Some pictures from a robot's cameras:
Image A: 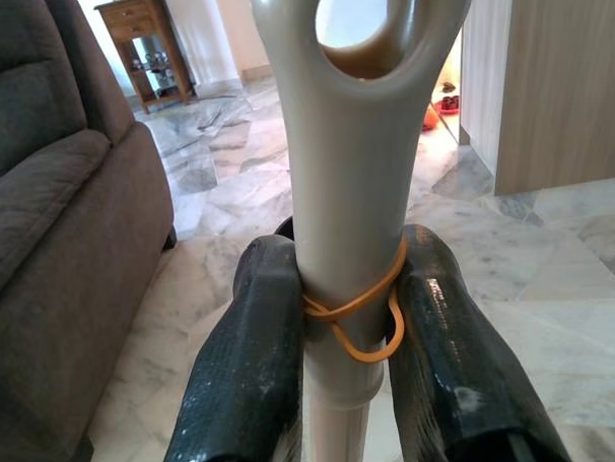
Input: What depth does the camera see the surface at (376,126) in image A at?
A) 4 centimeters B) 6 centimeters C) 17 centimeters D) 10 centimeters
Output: B
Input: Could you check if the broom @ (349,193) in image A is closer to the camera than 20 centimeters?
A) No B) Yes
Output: B
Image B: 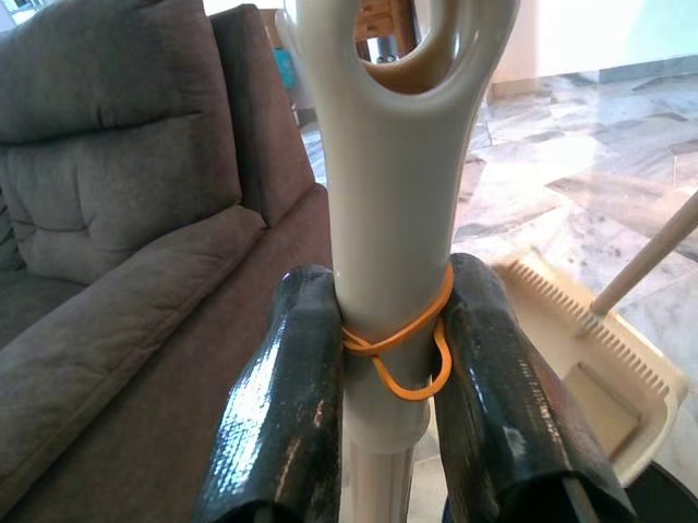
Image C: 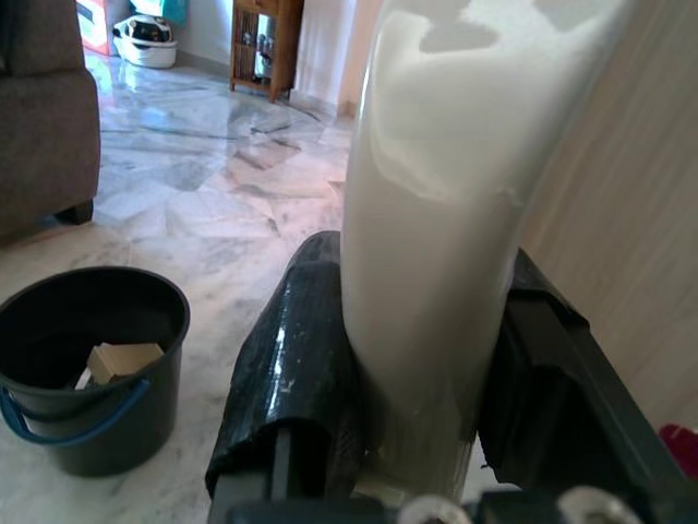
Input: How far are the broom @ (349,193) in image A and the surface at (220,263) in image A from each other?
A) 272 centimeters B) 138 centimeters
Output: B
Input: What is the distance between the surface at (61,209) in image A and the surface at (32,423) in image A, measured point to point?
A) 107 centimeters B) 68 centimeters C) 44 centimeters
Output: C
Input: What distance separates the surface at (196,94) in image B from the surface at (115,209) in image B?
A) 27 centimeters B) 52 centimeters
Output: A
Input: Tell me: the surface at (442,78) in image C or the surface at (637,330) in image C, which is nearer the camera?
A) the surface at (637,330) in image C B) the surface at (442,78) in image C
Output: B
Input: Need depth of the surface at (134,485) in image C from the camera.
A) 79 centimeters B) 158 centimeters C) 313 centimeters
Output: A
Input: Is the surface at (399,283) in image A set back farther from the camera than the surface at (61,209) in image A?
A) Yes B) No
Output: B
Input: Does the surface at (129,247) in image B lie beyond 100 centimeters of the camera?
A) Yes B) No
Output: B
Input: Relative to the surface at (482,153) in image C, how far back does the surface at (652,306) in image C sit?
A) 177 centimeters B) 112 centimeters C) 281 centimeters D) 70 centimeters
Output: D
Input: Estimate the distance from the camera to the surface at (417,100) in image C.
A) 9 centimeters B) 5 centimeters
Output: A
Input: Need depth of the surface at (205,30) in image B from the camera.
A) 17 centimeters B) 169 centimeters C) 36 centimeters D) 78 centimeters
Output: D
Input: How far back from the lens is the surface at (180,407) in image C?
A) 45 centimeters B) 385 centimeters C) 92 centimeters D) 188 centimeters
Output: C
